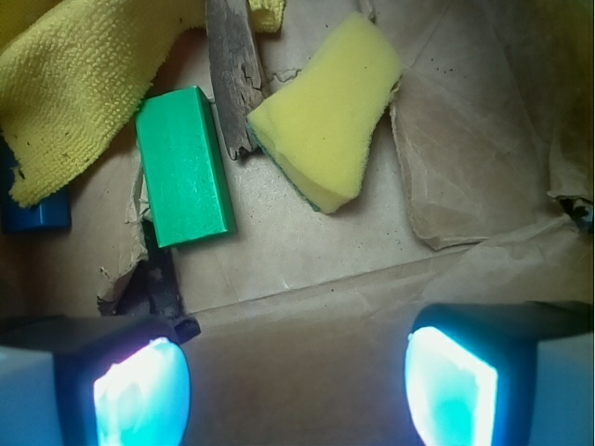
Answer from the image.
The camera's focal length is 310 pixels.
Tell me how far into the scene the green sponge at (x=183, y=165) sits, measured from the camera. Give it in mm. A rough figure will do. Don't use digits. -> One hundred eighteen millimetres
Need depth of the point at (x=36, y=211) from the camera. Give it in mm. A rough figure will do. Don't use digits. -> One hundred twenty-seven millimetres
How far is the point at (x=59, y=33) from me, looking through this camera? Give it in mm. A rough figure will do. Don't use digits. -> Ninety-seven millimetres
Find the depth of the point at (x=210, y=83). Give it in mm. A rough figure will do. Don't use digits. -> One hundred thirty-two millimetres
The point at (x=36, y=242) closer than the point at (x=156, y=177)? -> Nope
